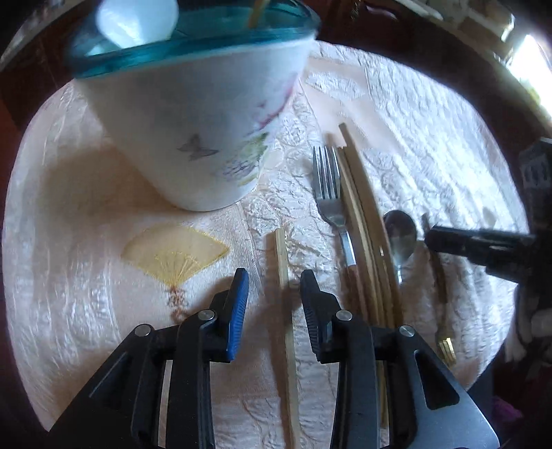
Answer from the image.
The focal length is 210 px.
In camera coordinates, point (335,52) has a depth of 18.6 centimeters.
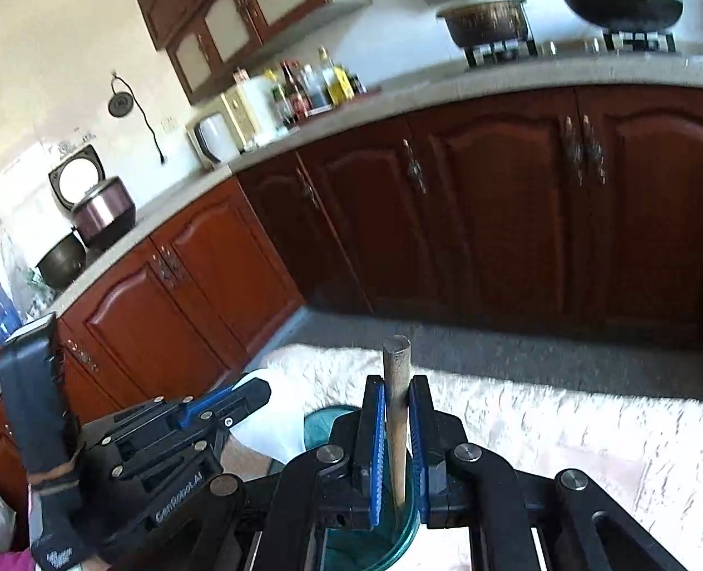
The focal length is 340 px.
In camera coordinates, point (189,388) has a depth of 117.4 centimeters.
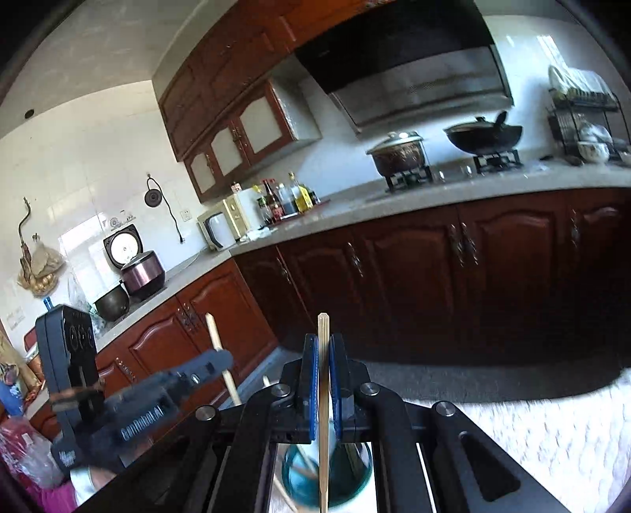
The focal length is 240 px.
In camera coordinates, point (225,283) has a depth of 134.5 centimeters.
